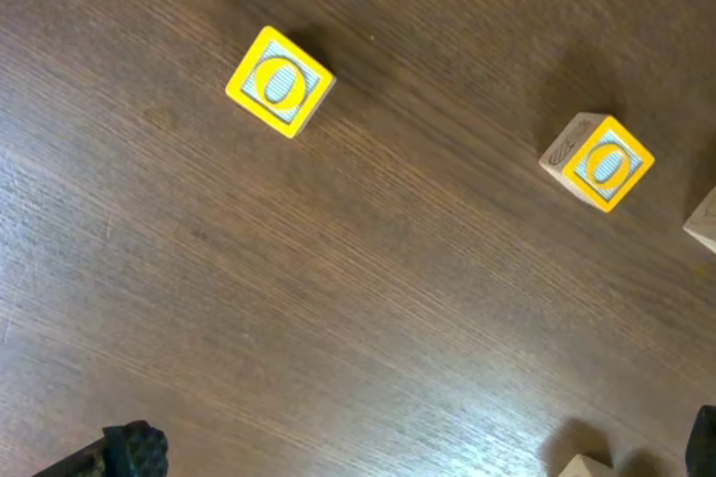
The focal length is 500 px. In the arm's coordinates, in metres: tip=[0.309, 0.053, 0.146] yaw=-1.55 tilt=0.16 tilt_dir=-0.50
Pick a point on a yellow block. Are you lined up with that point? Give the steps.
Yellow block: at (610, 163)
Going straight down, the gripper lands at: (384, 239)
Error right in the picture ≈ 0.097 m
Error up in the picture ≈ 0.040 m
Picture right, in the arm's axes = (cos(yaw), sin(yaw)) = (cos(-1.55), sin(-1.55)) = (0.021, -1.000)
Picture up, in the arm's axes = (-sin(yaw), cos(yaw)) = (1.000, 0.021)
Move = error right × picture right + error up × picture up = 0.097 × (0.021, -1.000) + 0.040 × (1.000, 0.021) = (0.042, -0.096) m
Goal = tip + move = (0.309, 0.053) + (0.042, -0.096) = (0.351, -0.043) m
Distance to move = √(0.042² + (-0.096)²) = 0.105 m
Lined up (within 0.02 m)? 0.105 ≥ 0.02, so no
